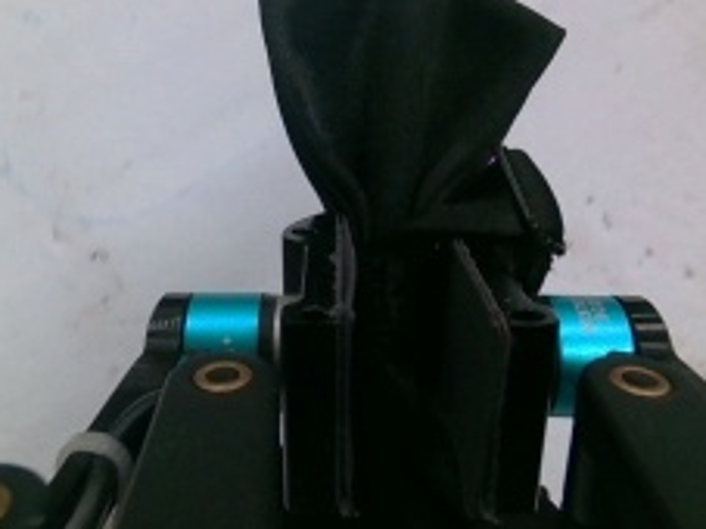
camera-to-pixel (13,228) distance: 7.9 inches
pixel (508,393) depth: 3.1 inches
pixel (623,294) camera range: 8.6 inches
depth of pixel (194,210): 8.3 inches
